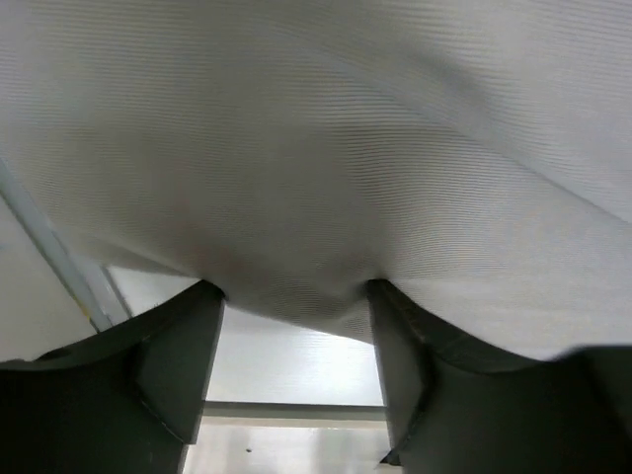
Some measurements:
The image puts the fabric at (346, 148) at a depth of 101mm.
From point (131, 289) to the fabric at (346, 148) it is 104mm.
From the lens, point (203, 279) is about 137mm away.
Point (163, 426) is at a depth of 90mm.
